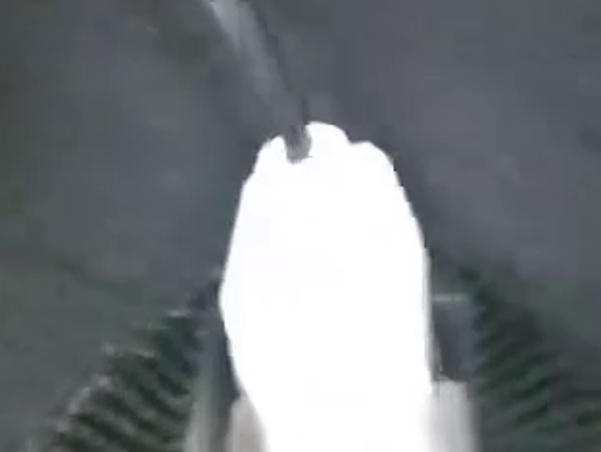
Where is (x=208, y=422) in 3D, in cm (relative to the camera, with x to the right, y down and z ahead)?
(-1.1, 2.3, 10.4)

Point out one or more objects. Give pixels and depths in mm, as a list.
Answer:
- white plug (321,233): 110 mm

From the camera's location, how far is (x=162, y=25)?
0.113 metres

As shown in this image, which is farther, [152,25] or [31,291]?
[31,291]

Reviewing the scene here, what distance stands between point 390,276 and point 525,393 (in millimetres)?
22

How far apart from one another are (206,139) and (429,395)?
4.6 centimetres

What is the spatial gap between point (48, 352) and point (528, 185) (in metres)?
0.080

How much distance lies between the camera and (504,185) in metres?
0.120

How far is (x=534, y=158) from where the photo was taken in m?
0.117

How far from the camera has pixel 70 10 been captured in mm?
113

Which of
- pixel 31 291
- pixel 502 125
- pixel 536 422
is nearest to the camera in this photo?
pixel 536 422

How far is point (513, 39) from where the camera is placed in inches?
4.27

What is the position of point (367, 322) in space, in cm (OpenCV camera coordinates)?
(0.9, 1.2, 11.1)

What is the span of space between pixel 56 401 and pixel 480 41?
92 mm

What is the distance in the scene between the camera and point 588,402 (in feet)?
0.318

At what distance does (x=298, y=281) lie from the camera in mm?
111

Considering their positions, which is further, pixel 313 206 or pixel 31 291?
pixel 31 291

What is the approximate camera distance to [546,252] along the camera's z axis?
125 millimetres
